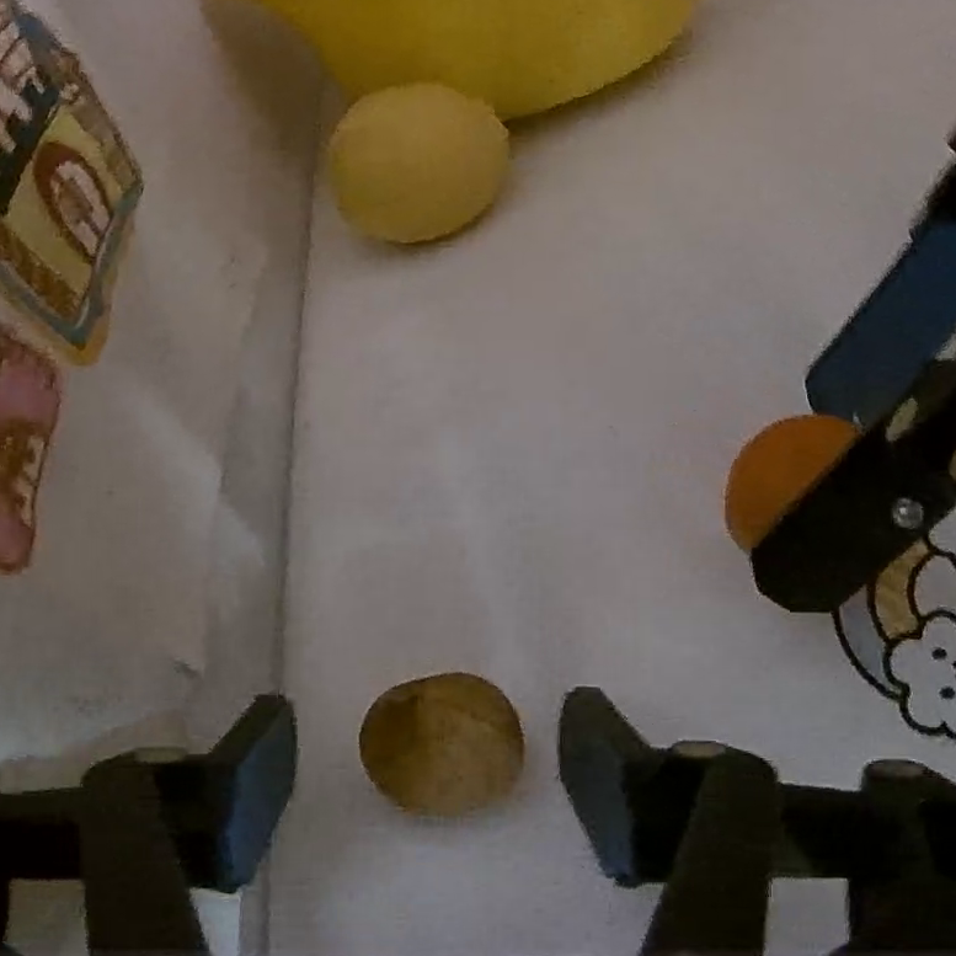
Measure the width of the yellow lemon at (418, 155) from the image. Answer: 6.0 centimetres
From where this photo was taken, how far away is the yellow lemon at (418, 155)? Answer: 27.9 centimetres
